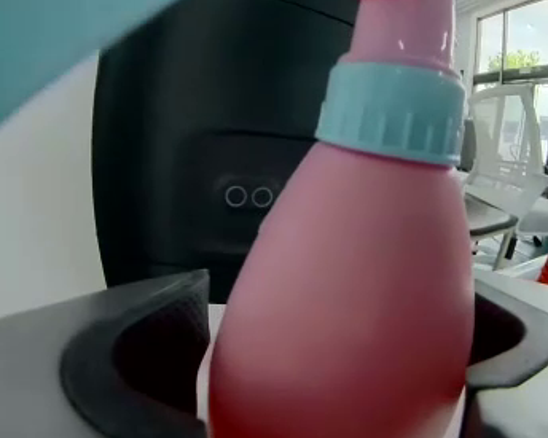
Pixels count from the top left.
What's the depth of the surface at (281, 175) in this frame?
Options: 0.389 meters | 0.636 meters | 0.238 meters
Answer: 0.238 meters
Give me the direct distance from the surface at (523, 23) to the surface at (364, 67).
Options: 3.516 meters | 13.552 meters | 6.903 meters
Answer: 6.903 meters
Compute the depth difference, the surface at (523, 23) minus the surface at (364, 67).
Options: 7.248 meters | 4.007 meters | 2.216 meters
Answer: 2.216 meters
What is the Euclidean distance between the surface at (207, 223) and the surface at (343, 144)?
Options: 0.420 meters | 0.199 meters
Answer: 0.199 meters
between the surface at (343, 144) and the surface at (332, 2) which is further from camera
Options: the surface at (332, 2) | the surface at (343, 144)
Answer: the surface at (332, 2)
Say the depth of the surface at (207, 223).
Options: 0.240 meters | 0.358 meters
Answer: 0.240 meters
